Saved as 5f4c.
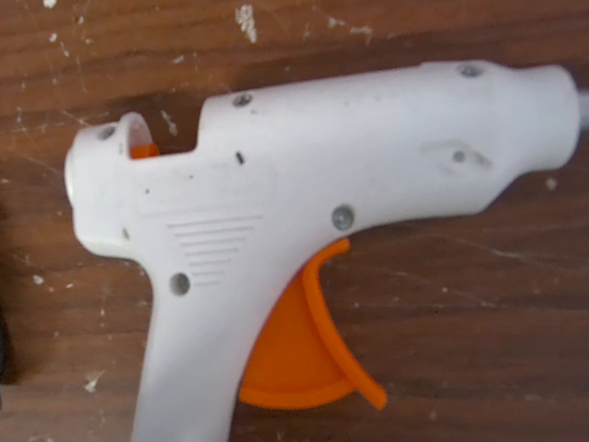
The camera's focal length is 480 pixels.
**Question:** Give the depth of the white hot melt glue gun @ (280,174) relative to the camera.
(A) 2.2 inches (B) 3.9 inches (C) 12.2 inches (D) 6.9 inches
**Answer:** B

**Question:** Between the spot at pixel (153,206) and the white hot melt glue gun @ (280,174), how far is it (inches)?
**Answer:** 1.1 inches

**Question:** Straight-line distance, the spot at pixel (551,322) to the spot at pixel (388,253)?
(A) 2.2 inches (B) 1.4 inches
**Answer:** B

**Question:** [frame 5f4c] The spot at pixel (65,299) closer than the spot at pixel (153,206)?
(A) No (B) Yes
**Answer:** A

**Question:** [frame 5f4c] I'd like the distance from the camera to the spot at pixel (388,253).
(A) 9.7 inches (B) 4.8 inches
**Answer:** B

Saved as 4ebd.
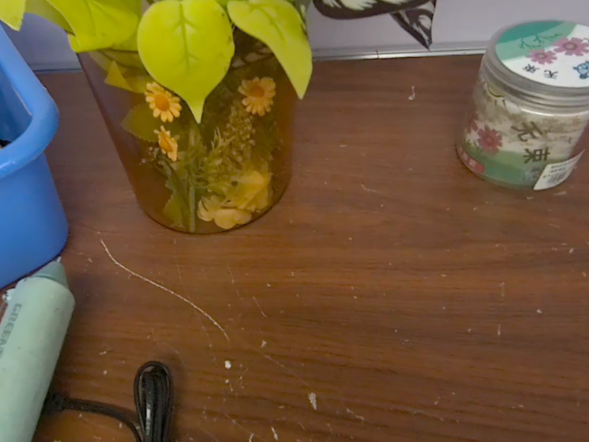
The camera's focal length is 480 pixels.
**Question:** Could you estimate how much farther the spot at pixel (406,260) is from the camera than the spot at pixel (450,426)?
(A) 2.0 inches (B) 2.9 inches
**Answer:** B

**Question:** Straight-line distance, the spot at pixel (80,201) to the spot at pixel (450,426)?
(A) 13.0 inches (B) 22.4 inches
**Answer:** A

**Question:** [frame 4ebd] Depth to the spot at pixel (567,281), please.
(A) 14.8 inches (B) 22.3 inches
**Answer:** A

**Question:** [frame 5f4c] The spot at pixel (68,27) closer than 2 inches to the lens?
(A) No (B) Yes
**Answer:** A

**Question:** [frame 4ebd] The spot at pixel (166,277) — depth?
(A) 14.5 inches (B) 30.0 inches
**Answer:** A

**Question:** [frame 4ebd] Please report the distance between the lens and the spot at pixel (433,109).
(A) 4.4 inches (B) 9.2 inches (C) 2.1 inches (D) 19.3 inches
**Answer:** D

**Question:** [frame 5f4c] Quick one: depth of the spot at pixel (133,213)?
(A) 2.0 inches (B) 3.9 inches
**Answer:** B

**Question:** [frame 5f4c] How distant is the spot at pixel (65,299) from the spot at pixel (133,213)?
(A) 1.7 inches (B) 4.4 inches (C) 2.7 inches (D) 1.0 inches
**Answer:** A

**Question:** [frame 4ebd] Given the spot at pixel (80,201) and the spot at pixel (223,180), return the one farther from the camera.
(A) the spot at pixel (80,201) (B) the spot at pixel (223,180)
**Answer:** A

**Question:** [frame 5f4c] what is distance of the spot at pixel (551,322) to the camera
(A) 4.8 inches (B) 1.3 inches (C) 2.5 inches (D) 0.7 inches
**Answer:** A

